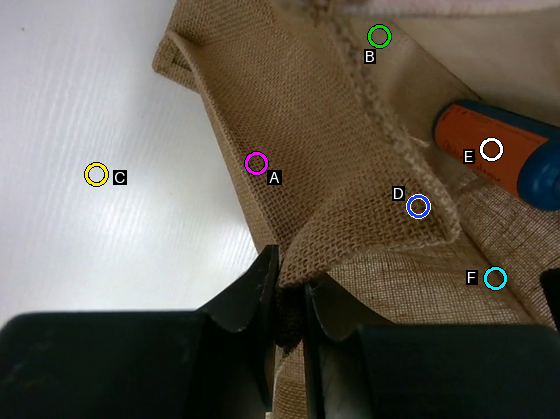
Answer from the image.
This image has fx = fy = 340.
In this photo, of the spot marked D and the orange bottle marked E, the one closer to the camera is the spot marked D.
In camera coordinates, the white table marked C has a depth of 26.5 centimeters.
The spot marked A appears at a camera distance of 15.8 centimeters.
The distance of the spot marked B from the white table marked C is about 25.7 centimeters.
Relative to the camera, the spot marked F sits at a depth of 29.8 centimeters.
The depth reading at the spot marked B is 28.6 centimeters.
